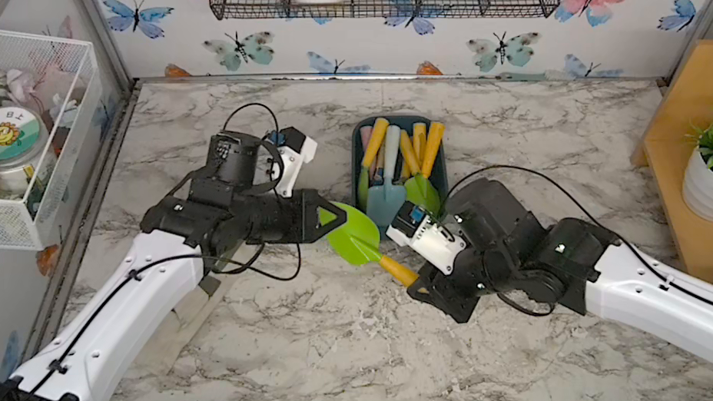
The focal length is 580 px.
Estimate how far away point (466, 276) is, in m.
0.667
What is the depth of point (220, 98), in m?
1.213
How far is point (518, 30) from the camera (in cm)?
118.8
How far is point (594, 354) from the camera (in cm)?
87.4
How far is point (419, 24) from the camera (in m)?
1.176
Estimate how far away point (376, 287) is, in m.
0.941
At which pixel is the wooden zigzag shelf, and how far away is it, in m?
(688, 77), 0.921 m
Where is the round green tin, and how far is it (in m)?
(11, 136), 0.667 m
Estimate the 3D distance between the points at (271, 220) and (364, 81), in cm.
61.6
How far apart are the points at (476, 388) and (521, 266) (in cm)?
35.0
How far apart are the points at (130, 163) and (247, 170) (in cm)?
54.5
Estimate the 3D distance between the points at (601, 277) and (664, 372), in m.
0.457
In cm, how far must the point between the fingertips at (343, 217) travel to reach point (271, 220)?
13.4
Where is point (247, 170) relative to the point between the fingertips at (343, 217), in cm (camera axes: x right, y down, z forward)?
-10.2, -7.2, -13.9
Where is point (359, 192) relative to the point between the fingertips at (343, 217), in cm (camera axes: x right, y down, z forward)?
1.8, -1.6, 19.0
